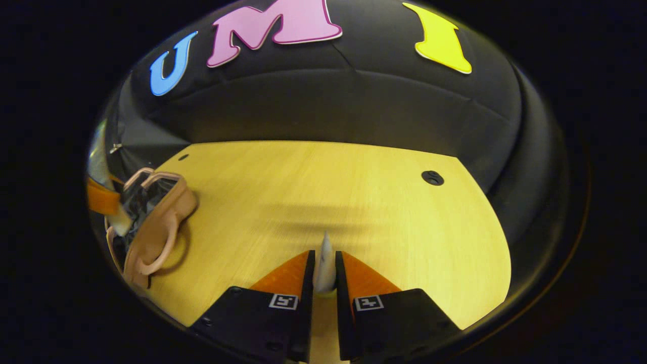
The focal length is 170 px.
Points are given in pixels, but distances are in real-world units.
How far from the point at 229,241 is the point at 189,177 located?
29.9 centimetres

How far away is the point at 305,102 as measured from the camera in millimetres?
348

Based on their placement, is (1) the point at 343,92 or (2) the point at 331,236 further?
(1) the point at 343,92

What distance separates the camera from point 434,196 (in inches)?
10.25

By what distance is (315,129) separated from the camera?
0.42 m

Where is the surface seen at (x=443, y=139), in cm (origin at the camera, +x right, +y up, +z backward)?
(33.0, 14.6, -34.3)

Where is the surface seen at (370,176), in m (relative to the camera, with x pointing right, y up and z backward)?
(0.093, 0.021, -0.315)

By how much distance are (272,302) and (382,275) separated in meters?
0.15

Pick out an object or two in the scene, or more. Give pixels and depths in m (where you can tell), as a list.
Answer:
- thin pale sachet (325, 263): 0.114 m
- open pink-rimmed suitcase (156, 227)
- yellow wooden table (354, 202): 0.261 m

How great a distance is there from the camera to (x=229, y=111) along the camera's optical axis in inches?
15.14

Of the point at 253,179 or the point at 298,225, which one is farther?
the point at 253,179

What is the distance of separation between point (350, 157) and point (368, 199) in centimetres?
14.9

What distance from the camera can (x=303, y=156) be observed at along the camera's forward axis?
0.38m

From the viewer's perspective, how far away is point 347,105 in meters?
0.34

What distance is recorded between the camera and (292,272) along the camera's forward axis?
3.95 inches

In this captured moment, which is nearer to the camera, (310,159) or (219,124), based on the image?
(310,159)

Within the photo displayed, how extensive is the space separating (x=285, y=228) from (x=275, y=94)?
0.36m

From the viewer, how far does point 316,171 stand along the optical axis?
1.087ft
